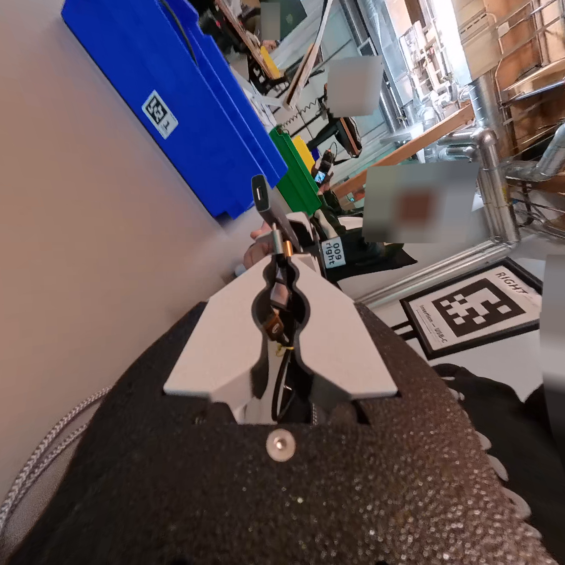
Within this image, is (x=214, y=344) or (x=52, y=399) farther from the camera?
(x=52, y=399)

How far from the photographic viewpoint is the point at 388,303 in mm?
3995

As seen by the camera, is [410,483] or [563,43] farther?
[563,43]

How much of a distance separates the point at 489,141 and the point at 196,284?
388.0 cm

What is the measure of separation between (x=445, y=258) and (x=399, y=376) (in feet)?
14.967

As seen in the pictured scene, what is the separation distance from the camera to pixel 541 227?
332.2cm

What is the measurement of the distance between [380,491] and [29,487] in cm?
16.1

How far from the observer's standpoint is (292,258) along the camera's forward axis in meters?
0.129

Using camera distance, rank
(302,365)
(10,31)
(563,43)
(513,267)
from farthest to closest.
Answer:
1. (563,43)
2. (513,267)
3. (10,31)
4. (302,365)

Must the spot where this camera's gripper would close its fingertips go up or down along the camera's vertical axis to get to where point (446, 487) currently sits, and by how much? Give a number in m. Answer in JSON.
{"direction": "down", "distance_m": 0.053}

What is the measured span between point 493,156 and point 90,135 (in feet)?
12.949

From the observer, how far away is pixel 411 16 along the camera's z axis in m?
4.089

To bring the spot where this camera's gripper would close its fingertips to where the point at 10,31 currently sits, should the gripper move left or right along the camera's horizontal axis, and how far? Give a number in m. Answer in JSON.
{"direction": "left", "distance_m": 0.234}

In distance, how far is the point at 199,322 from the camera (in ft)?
0.284

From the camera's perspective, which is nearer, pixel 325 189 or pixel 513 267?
pixel 513 267

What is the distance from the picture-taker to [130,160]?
0.260 m

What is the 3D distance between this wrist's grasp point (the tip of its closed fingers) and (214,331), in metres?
0.080

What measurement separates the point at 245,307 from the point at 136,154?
28.4 cm

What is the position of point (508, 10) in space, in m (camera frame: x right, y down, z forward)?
(2.598, -3.134, 2.731)

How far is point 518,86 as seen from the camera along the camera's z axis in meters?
2.733

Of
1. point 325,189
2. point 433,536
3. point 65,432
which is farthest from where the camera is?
point 325,189

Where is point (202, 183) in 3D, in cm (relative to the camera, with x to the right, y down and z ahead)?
(-11.1, -13.7, 32.9)

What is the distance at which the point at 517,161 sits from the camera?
2.907 metres

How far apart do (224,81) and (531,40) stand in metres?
4.544

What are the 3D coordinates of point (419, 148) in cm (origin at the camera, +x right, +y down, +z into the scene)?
(201.5, -196.8, 348.7)

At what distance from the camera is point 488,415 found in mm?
329

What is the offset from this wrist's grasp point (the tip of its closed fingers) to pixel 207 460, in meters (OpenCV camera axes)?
(-0.015, 0.050, -0.105)
